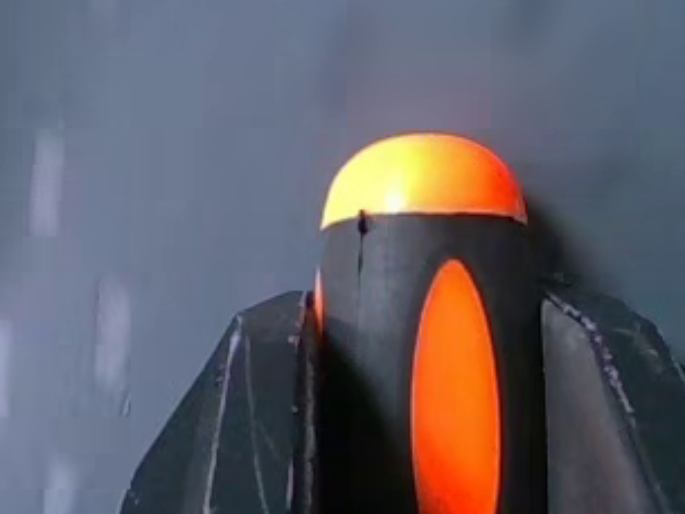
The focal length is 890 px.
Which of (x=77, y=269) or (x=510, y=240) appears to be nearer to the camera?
(x=510, y=240)

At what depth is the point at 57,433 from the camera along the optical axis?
141mm

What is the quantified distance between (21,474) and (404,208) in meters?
0.086

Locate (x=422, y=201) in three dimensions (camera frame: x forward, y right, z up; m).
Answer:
(0.098, 0.009, 0.006)

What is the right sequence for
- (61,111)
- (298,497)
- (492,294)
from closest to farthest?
(298,497) → (492,294) → (61,111)

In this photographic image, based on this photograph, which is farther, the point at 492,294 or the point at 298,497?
the point at 492,294

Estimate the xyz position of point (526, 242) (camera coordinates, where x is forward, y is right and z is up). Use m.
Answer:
(0.103, 0.021, 0.002)

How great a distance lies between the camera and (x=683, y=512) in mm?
67

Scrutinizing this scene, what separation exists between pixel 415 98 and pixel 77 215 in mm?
53

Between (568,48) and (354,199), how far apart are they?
3.1cm

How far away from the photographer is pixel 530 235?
0.354ft

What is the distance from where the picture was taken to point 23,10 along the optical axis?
12.1 cm

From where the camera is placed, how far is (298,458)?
2.85 inches

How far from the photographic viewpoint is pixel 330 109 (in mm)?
112

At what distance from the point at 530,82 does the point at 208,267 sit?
0.050m

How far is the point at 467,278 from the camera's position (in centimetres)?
9.4

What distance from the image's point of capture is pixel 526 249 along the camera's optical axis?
4.04 inches
